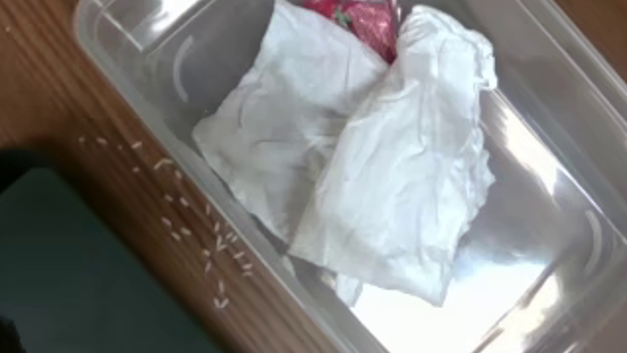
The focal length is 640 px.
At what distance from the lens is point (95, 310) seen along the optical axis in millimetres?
389

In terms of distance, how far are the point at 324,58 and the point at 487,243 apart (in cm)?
15.4

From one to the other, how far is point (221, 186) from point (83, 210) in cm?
11.6

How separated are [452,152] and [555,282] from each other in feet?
0.398

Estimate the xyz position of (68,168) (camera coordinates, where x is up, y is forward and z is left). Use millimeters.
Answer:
(5, 393, 148)

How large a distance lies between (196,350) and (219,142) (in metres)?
0.126

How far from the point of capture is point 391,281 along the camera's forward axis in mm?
348

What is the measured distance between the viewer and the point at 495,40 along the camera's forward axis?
1.258 feet

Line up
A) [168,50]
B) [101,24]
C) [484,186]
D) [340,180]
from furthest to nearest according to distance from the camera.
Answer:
[168,50] > [484,186] > [340,180] > [101,24]

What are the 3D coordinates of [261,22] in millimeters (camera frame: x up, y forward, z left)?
(96, 394, 32)

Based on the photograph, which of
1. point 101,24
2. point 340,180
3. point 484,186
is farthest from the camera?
point 484,186

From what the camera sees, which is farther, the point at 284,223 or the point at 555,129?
the point at 555,129

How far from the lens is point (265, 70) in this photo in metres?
0.384

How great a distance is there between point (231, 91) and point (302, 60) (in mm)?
50

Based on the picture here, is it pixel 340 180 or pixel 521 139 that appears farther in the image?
pixel 521 139

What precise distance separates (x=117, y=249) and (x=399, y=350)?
0.180 m

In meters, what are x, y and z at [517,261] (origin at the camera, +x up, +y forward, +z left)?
(-0.053, 0.403, -0.128)

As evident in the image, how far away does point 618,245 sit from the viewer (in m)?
0.405

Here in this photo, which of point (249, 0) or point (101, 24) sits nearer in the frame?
point (101, 24)

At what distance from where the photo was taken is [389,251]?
0.344 meters

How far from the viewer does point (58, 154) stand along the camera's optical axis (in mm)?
393

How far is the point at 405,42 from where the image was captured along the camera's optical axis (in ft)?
1.180

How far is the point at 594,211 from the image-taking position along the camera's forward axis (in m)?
0.405
